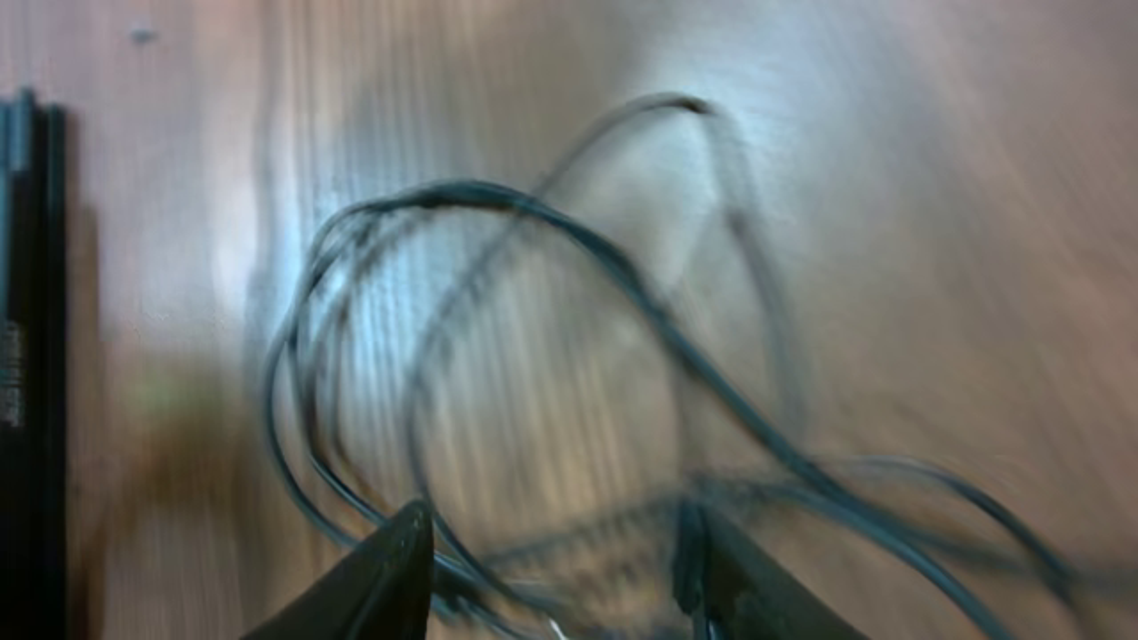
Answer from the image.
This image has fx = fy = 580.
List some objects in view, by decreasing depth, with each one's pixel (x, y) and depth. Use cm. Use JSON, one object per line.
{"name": "black cable", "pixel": [349, 239], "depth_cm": 22.7}
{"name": "black cable", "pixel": [731, 173], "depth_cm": 19.1}

